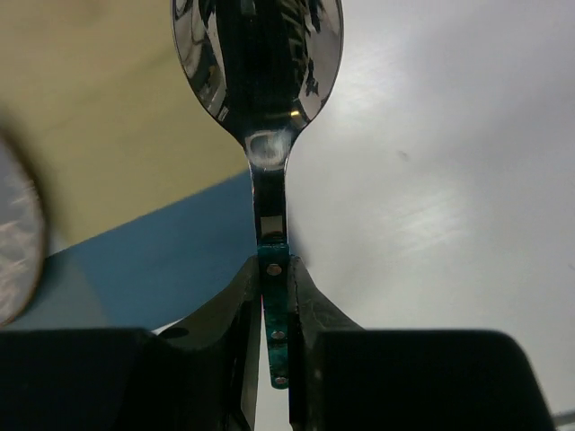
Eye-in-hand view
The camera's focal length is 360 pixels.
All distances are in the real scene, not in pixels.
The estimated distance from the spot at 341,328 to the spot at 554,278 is 264mm.
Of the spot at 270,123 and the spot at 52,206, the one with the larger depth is the spot at 52,206.
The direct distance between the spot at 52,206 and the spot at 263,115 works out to 261mm.
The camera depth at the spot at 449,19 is 230mm.
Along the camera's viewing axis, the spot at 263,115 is 108mm out.
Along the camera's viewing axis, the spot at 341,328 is 76mm out.
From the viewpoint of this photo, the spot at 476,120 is 242mm away.
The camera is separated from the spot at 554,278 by 262mm.
